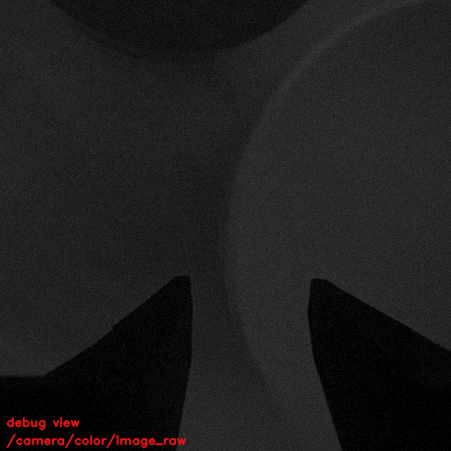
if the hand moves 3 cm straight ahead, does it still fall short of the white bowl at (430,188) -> Yes.
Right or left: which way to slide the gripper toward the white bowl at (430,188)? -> Right.
